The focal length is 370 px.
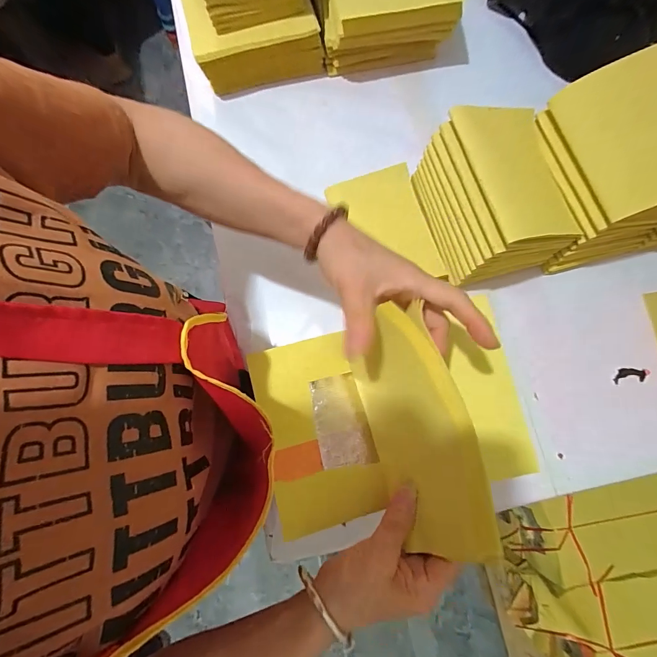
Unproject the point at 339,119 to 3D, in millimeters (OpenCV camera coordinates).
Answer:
(17, -305, 534)

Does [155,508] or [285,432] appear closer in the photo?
[155,508]

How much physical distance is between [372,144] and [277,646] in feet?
1.914

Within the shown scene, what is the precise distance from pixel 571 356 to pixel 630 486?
0.641 meters

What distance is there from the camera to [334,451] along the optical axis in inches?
12.52

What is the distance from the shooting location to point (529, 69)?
53.7 cm

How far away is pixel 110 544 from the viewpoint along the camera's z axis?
0.155 m

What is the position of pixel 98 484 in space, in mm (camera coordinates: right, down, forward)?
(-100, 68, 159)

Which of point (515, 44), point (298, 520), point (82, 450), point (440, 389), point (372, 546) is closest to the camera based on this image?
point (82, 450)

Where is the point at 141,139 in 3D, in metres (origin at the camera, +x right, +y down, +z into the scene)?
(-0.143, -0.144, 0.278)

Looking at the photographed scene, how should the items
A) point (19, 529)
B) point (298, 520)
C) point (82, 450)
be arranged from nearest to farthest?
point (19, 529)
point (82, 450)
point (298, 520)

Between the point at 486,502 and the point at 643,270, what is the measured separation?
43.1 centimetres

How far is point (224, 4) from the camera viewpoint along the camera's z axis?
17.24 inches

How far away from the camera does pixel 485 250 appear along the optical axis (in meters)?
0.385

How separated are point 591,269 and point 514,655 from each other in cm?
123.6

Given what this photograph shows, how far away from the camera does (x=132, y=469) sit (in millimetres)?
171

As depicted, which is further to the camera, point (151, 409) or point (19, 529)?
point (151, 409)

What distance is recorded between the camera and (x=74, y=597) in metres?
0.143

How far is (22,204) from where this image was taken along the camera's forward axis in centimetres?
16.9

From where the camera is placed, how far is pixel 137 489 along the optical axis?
0.556 ft

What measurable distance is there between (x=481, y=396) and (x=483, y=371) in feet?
0.074

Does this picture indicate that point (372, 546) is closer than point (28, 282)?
No

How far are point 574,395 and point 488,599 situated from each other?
105.6cm
